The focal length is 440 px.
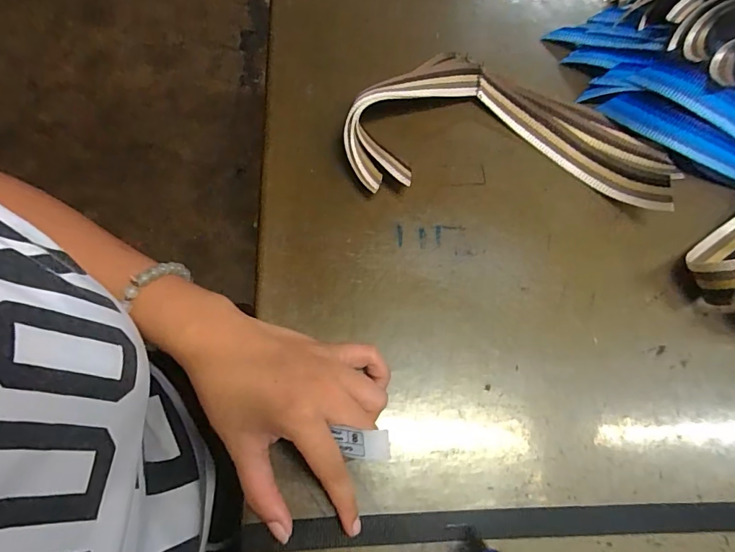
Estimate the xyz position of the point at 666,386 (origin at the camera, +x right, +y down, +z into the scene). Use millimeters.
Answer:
(206, 77, 302)

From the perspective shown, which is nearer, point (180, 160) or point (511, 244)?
point (511, 244)

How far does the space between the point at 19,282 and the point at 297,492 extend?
18.6cm

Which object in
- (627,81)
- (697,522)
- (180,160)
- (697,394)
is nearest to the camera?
(697,522)

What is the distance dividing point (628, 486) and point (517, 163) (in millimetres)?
244

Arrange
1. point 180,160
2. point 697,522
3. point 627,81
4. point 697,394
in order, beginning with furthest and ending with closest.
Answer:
point 180,160
point 627,81
point 697,394
point 697,522

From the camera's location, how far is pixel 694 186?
357 mm

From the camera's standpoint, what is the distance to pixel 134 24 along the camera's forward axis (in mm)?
1394

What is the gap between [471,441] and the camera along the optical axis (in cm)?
28.2

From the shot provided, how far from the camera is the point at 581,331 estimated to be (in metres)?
0.311

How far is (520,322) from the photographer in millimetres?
311

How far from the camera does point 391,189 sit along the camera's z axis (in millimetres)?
343

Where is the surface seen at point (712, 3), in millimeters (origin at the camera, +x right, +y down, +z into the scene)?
(263, -208, 333)

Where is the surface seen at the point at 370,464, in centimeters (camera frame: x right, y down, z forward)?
(0.2, 11.8, 27.3)

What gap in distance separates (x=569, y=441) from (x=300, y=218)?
0.802 feet

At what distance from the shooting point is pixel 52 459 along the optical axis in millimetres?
157

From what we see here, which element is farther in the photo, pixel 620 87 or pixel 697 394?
pixel 620 87

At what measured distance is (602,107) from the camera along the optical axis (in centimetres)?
37.3

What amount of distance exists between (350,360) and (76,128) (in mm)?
1335

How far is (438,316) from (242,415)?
0.145 meters

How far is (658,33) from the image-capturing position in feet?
1.204

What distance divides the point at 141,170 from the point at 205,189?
0.201 metres
